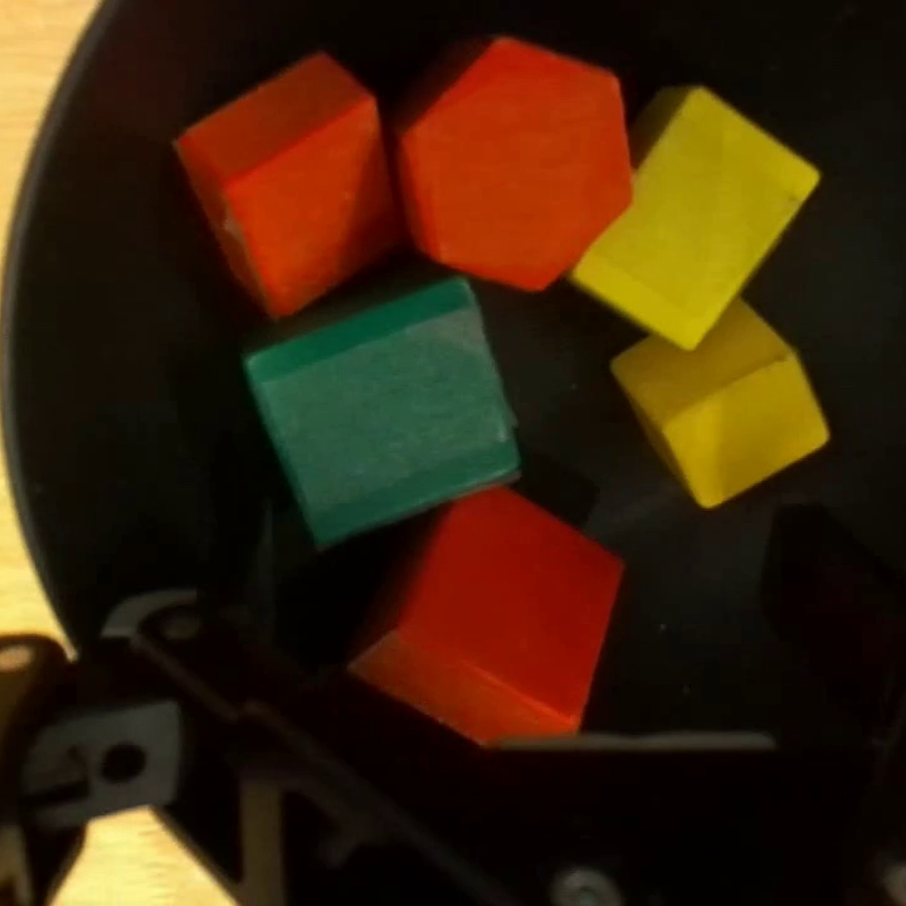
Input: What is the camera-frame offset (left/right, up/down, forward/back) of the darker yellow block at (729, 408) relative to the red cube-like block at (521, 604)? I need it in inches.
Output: 1.5 inches right, 1.4 inches up, 0.3 inches forward
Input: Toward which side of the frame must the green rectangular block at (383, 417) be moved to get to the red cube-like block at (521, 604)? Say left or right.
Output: Right
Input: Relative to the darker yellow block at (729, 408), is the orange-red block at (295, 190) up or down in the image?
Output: Up
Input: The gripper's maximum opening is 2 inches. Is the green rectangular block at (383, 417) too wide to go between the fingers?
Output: No
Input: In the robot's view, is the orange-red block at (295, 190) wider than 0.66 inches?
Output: Yes
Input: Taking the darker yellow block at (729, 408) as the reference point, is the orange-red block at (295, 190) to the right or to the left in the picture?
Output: Left
